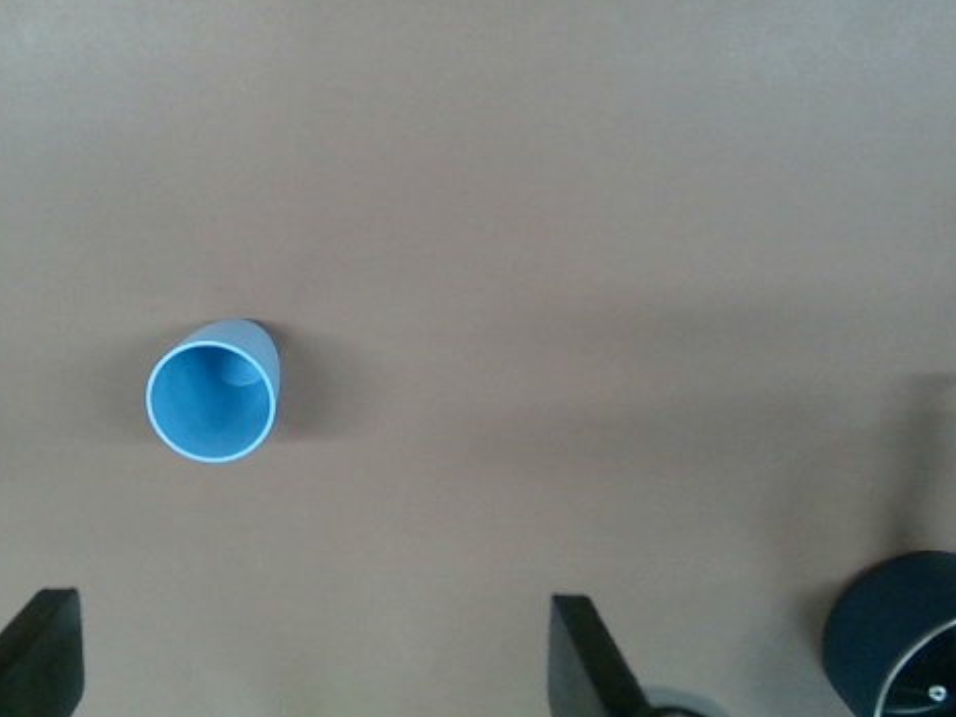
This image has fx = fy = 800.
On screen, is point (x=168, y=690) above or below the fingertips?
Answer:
below
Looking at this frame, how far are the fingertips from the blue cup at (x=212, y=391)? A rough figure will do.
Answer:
41 centimeters
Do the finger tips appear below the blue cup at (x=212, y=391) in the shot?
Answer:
yes
